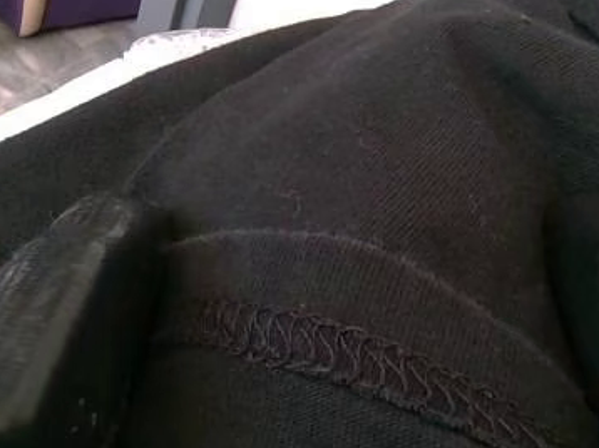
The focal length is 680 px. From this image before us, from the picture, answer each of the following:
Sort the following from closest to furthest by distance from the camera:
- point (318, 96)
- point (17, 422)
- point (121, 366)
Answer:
point (17, 422), point (121, 366), point (318, 96)

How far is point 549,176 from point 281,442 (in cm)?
6.1

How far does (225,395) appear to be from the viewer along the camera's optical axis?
0.077 metres

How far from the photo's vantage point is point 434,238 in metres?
0.090

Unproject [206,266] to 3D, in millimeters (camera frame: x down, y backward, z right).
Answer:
(5, -88, -12)

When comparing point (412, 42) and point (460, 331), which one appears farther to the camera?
point (412, 42)

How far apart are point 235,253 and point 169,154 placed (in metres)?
0.033

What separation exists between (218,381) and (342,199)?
1.12 inches

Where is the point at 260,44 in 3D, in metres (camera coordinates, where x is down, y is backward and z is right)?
(-0.037, -0.135, -0.008)

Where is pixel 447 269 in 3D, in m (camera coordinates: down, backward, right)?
(0.006, -0.088, 0.019)

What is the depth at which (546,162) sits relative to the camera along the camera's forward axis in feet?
0.349

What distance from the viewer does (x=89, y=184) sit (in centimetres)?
11.6

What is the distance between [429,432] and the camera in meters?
0.071

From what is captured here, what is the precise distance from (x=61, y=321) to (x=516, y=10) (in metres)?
0.090

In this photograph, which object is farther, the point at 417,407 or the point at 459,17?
the point at 459,17

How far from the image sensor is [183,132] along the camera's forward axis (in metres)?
0.117

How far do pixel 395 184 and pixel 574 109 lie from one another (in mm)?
36

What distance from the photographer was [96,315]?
0.071 m

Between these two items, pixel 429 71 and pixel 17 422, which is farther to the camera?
pixel 429 71

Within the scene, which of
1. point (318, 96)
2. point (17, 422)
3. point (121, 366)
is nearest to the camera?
point (17, 422)

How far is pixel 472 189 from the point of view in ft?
0.319

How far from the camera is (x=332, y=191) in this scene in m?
0.091
